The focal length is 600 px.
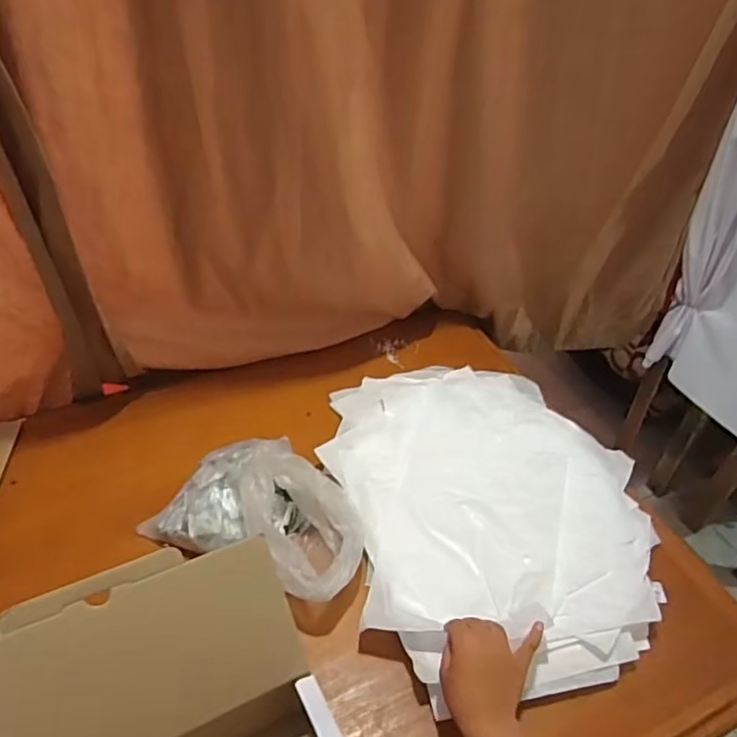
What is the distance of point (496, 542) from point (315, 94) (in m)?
0.564

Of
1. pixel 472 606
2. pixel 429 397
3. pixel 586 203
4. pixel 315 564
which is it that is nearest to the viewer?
pixel 472 606

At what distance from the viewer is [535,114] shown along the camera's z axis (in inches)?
35.21

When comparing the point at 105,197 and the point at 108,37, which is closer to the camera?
the point at 108,37

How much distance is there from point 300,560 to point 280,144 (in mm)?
482

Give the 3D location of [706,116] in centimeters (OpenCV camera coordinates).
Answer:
(50.9, -36.6, 95.1)

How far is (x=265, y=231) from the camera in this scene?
2.733 feet

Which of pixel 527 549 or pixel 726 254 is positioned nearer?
pixel 527 549

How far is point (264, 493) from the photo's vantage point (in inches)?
26.39

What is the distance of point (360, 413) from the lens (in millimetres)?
905

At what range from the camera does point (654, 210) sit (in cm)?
105.0

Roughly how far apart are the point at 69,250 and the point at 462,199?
554 mm

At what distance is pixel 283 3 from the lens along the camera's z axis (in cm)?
65.1

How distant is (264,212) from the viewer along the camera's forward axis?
2.669 ft

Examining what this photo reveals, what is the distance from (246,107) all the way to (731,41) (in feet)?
2.262

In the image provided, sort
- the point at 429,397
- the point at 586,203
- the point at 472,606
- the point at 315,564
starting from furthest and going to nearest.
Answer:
the point at 586,203 → the point at 429,397 → the point at 315,564 → the point at 472,606

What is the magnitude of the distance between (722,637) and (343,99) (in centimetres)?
77.4

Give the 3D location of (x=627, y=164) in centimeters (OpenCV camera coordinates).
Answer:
(40.8, -30.8, 98.6)

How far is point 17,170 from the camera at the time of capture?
0.664 meters

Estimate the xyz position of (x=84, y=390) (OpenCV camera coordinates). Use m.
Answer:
(-0.432, 0.043, 0.932)

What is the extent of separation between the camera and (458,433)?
857 millimetres

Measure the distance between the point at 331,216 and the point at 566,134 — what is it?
0.381 meters
